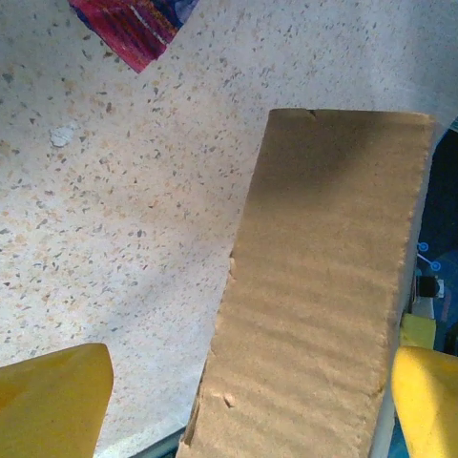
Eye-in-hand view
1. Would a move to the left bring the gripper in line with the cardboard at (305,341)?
No
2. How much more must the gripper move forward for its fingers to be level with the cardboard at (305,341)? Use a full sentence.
Ignoring sideways offset, the cardboard at (305,341) is ahead of the fingertips along the approach axis by 0.012 meters.
